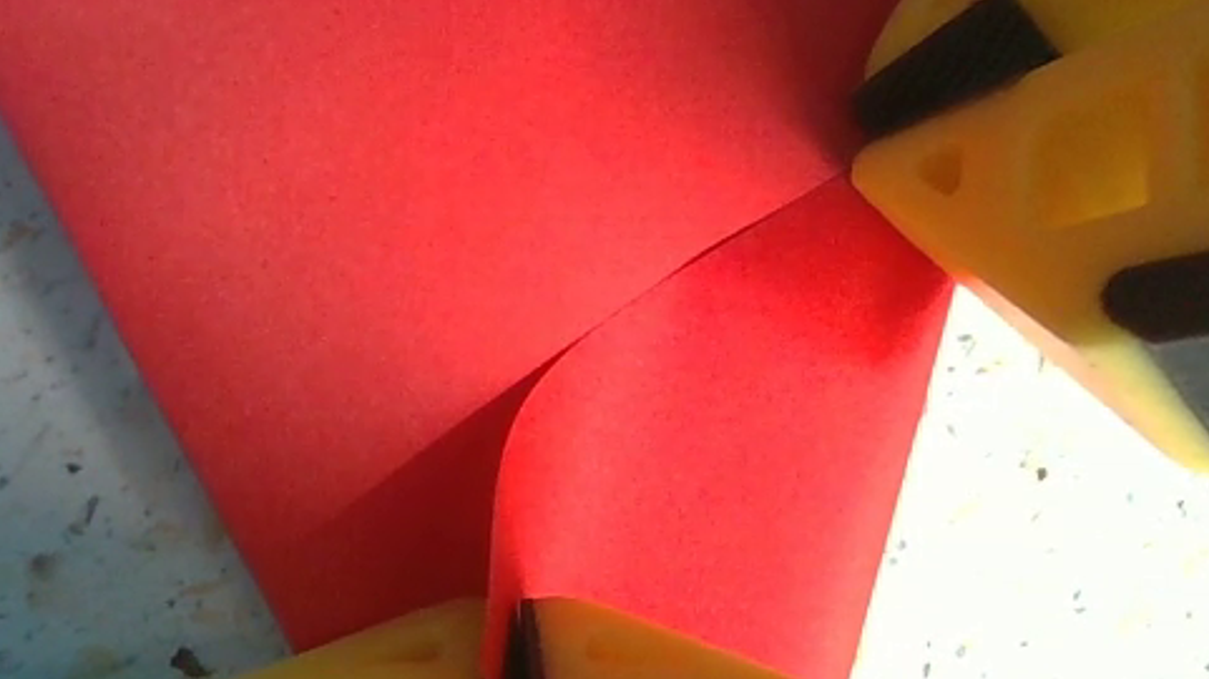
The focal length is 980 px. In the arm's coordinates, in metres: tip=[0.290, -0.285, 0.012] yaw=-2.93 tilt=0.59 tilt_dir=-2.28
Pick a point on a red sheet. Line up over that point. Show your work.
Red sheet: at (395, 16)
Spot straight below the gripper: (505, 637)
Offset right in the picture ≈ -0.011 m
Offset up in the picture ≈ 0.058 m
Picture right, in the arm's axes = (cos(yaw), sin(yaw)) = (cos(-2.93), sin(-2.93)) = (-0.978, -0.210)
Picture up, in the arm's axes = (-sin(yaw), cos(yaw)) = (0.210, -0.978)
Move = offset right · picture right + offset up · picture up = -0.011 · (-0.978, -0.210) + 0.058 · (0.210, -0.978) = (0.023, -0.054) m
Goal = tip + move = (0.290, -0.285) + (0.023, -0.054) = (0.313, -0.339) m
Distance to move = √(0.023² + (-0.054)²) = 0.059 m
Lined up already (within 0.02 m)? 0.059 ≥ 0.02, so no
